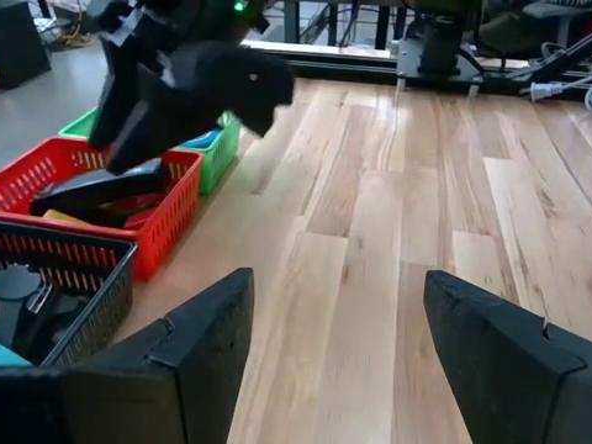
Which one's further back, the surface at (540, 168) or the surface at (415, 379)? The surface at (540, 168)
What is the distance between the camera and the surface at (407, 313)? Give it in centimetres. 28.0 centimetres
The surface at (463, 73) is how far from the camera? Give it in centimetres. 58.3 centimetres
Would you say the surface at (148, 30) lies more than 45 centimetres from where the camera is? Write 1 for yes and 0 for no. 0
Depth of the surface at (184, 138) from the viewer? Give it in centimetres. 27.3 centimetres
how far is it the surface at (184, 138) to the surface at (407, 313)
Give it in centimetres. 19.7 centimetres
